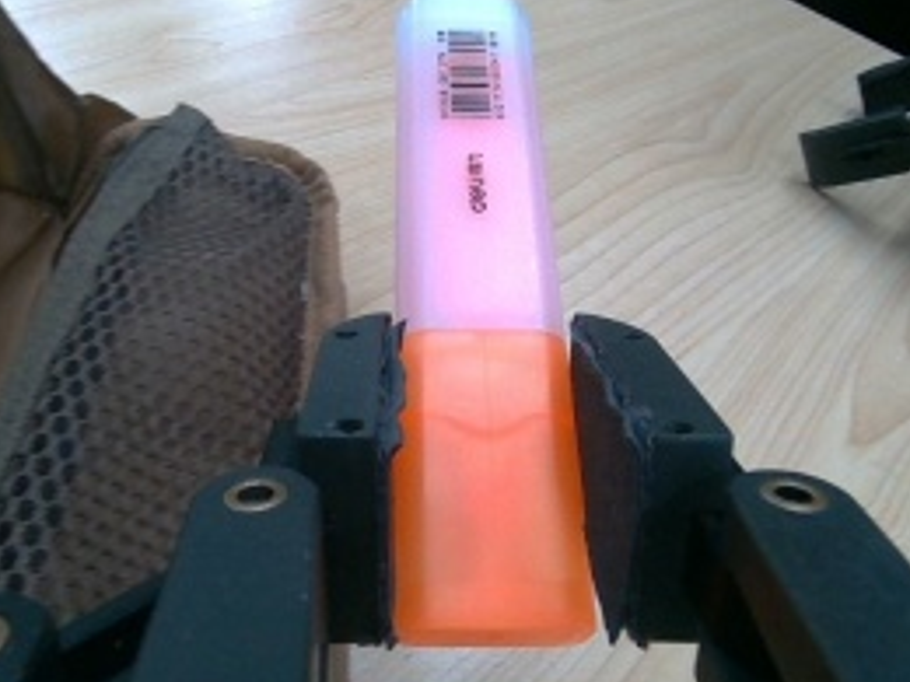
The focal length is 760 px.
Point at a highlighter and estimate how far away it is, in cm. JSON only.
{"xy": [491, 589], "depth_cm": 8.0}
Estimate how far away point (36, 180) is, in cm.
21.7
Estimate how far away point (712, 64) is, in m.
0.378
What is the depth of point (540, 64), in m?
0.350
